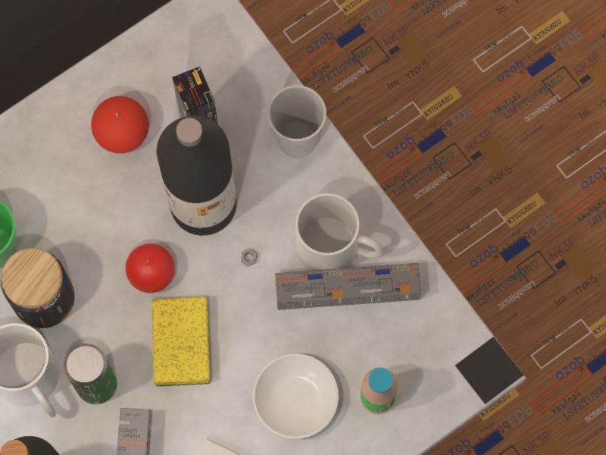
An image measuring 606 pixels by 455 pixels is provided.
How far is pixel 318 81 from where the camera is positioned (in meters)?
3.358

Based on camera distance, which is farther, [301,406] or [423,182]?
[423,182]

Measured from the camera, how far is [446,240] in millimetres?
3284

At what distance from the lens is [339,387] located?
8.302ft

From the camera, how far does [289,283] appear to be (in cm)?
252.8

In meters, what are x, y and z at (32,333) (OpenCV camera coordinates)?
(-0.339, 0.132, 2.466)

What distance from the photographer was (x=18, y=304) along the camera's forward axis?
244.3 centimetres

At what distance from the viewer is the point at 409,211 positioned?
10.818 ft

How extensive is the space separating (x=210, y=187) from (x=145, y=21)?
1.223ft

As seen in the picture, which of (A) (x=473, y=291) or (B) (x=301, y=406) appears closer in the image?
(B) (x=301, y=406)

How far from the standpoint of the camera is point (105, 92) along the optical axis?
263.7cm

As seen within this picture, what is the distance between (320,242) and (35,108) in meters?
0.422

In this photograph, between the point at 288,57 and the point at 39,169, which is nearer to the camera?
the point at 39,169

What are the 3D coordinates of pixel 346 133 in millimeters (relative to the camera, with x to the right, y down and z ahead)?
(74, -158, 3333)

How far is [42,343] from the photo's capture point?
249.8 cm

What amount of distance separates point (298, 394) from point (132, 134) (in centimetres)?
39.9

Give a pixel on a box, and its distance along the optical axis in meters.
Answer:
[348,286], 2.527 meters

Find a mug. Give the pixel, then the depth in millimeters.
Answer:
(26, 367), 2535 millimeters

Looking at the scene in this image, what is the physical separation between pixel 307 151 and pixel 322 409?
0.338 metres
